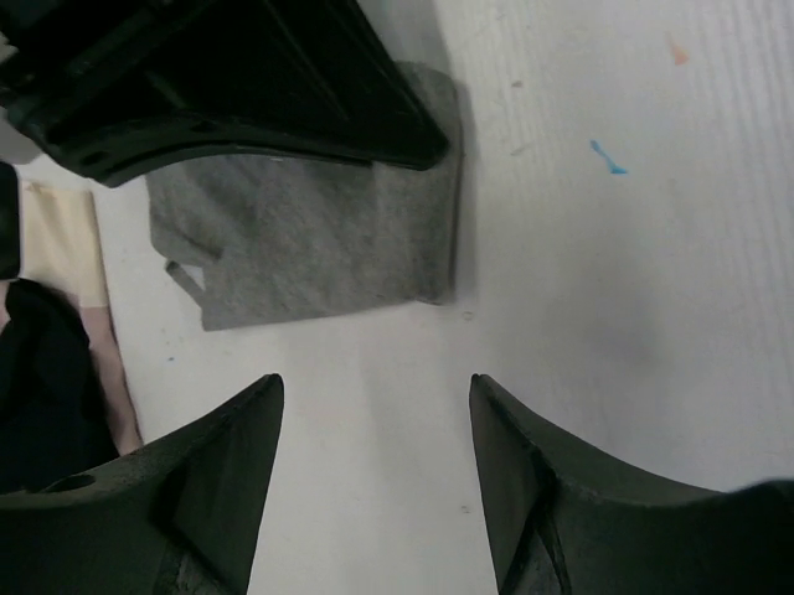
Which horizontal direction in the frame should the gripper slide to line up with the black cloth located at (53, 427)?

left

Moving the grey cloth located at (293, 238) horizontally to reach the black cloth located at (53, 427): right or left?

left

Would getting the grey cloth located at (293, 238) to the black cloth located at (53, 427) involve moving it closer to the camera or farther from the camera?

farther

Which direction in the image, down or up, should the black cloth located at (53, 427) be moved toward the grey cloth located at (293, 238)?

up

